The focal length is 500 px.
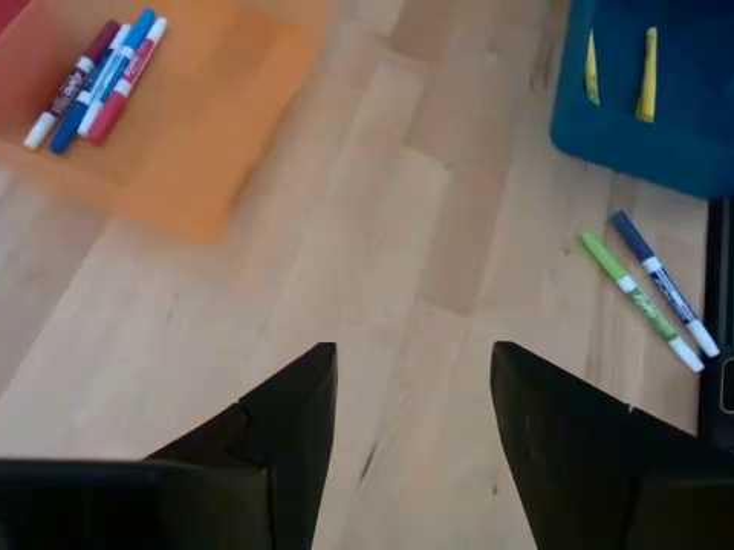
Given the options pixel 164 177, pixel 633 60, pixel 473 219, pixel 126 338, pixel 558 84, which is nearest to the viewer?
pixel 126 338

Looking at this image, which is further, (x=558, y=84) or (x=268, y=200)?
(x=558, y=84)

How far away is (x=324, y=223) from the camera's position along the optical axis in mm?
384

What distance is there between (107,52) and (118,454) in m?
0.313

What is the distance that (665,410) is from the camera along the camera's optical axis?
0.377 meters

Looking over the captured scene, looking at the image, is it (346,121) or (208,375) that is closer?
(208,375)

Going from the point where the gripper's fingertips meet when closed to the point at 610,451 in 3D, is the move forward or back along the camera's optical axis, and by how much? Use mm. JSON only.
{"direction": "back", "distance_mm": 47}

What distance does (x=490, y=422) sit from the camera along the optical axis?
0.088m

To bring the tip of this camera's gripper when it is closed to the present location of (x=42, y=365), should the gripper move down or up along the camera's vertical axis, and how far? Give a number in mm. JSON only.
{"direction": "down", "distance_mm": 39}

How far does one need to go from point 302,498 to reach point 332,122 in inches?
15.21

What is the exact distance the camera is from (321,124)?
41.9 centimetres

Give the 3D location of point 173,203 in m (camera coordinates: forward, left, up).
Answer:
(0.366, 0.145, 0.053)

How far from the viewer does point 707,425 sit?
1.227ft

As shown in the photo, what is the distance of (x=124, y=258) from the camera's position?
13.64 inches

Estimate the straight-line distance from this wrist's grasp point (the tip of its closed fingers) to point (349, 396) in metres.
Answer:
0.238

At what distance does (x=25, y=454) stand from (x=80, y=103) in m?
0.255

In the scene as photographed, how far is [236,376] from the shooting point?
0.330m

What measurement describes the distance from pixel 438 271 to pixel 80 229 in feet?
0.871

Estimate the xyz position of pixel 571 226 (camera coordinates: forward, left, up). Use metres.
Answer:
(0.424, -0.173, 0.041)

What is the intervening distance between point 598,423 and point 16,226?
39.5cm

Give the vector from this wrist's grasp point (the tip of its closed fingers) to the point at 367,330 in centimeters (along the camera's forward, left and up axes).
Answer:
(24.8, 0.7, -2.0)

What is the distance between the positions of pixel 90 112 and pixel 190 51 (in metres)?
0.104

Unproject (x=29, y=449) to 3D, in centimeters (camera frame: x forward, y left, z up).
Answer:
(29.2, 20.6, -10.7)

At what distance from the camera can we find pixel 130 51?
0.397 metres

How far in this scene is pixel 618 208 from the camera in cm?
44.0

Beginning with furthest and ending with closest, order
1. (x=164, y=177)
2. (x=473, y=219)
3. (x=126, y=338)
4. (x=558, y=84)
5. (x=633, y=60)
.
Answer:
1. (x=633, y=60)
2. (x=558, y=84)
3. (x=473, y=219)
4. (x=164, y=177)
5. (x=126, y=338)
